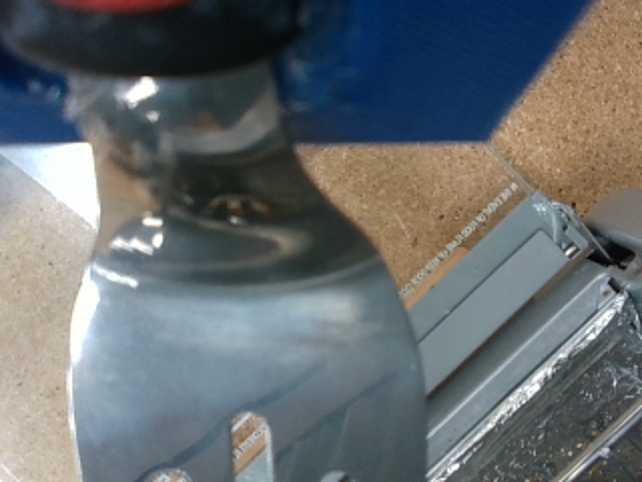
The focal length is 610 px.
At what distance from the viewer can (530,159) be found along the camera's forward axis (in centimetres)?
25.3

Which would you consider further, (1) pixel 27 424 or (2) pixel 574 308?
(1) pixel 27 424

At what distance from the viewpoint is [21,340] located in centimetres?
25.1

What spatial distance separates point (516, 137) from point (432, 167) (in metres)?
0.036

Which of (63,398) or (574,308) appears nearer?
(574,308)

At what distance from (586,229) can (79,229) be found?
0.186 m

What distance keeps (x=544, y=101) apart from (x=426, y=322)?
0.372 ft

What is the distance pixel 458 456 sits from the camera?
0.179m

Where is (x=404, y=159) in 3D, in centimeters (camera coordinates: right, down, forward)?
(3.0, -3.2, 25.0)

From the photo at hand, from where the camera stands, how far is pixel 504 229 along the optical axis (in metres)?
0.191

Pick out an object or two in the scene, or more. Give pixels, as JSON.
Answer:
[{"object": "spatula", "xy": [241, 302]}]

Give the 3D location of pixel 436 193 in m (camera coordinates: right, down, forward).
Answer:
(0.044, -0.018, 0.253)

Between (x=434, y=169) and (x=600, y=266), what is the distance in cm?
8.9

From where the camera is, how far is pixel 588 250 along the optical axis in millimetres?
182

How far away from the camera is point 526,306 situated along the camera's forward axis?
0.187 m

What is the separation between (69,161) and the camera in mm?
241

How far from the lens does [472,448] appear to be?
0.179 m
